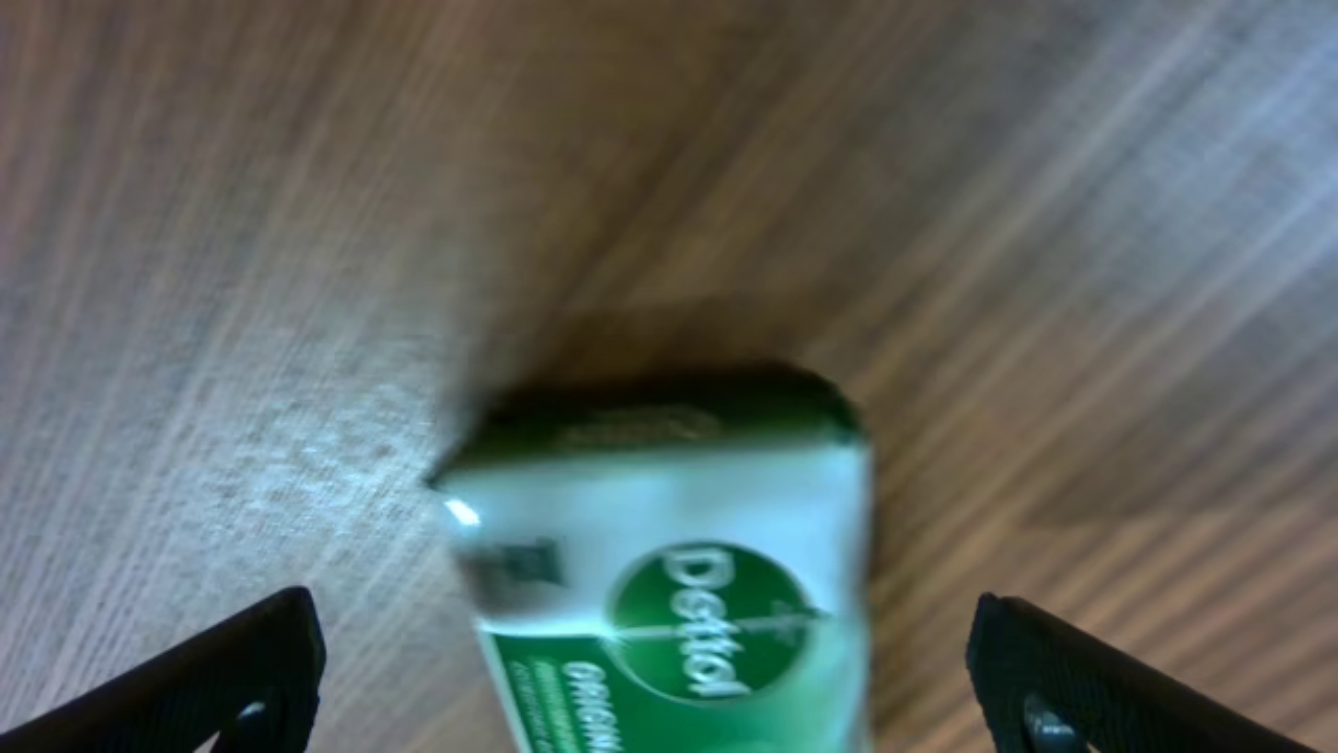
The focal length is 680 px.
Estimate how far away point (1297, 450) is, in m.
0.100
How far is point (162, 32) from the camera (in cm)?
9.4
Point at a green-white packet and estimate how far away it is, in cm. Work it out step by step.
Pixel: (657, 503)
Edge pixels: (456, 560), (864, 560)
Size in pixels = 864 - 456 = 408 px
Physical size ~ 5.5 cm
Depth = focal length * physical size / size in pixels = 680 * 5.5 / 408 = 9.2 cm
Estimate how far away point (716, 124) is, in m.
0.091
